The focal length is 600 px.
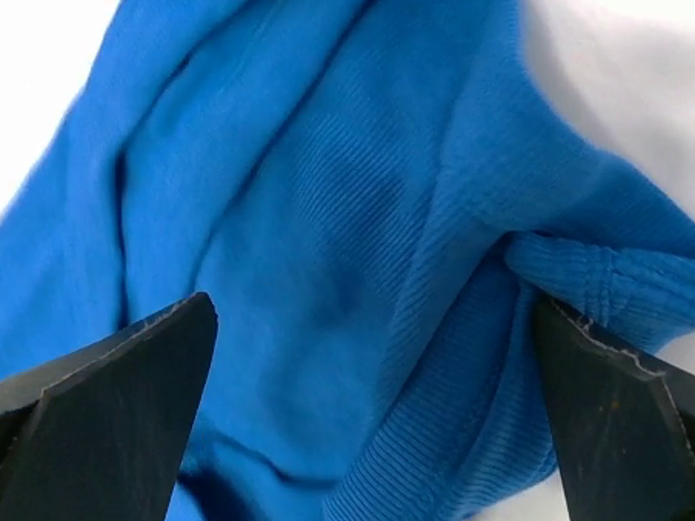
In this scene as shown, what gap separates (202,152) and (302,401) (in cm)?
7.8

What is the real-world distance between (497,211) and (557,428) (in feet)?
0.16

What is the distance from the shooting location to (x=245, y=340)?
0.596 ft

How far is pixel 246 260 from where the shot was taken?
17.6 cm

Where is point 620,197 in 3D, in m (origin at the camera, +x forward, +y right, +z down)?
(0.125, 0.059, -0.014)

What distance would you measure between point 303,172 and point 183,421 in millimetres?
68

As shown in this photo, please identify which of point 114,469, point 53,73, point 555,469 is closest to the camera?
point 114,469

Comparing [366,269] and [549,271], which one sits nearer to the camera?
[549,271]

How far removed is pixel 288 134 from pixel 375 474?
93mm

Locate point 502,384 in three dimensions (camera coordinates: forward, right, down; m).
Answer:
(0.153, 0.040, 0.032)

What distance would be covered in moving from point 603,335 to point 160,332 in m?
0.09

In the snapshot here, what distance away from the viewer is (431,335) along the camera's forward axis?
15.5 cm

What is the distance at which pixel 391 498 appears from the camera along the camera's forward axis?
15.6 cm

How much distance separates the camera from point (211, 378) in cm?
19.1

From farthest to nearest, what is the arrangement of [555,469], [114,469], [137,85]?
1. [137,85]
2. [555,469]
3. [114,469]

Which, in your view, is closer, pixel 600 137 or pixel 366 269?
pixel 600 137

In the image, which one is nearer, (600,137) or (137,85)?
(600,137)

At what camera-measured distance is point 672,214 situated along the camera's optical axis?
0.12 metres

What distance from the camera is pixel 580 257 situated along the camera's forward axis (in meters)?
0.13

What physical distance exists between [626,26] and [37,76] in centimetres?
18.4

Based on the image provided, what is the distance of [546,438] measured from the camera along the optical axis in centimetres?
15.2

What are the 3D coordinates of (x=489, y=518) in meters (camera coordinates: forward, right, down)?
(0.170, 0.041, 0.074)

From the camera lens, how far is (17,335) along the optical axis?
23.5 cm
